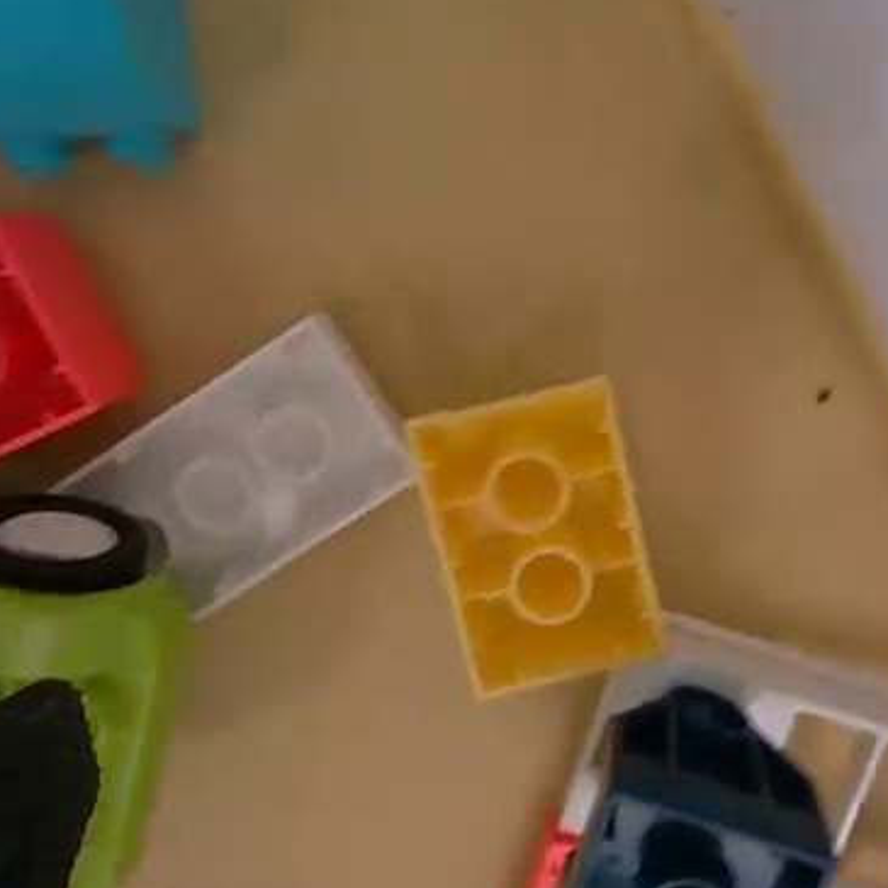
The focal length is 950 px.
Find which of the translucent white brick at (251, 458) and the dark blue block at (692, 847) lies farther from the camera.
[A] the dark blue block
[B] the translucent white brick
[B]
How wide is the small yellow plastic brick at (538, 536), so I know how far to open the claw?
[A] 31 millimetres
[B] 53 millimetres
[A]
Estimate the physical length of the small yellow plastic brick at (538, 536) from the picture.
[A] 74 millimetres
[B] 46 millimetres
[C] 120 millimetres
[B]
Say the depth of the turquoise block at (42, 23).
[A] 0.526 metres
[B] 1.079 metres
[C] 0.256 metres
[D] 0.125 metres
[D]
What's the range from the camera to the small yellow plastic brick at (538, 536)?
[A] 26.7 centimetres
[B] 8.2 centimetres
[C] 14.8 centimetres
[C]
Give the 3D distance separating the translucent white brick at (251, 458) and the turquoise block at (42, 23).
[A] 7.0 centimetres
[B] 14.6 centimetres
[A]
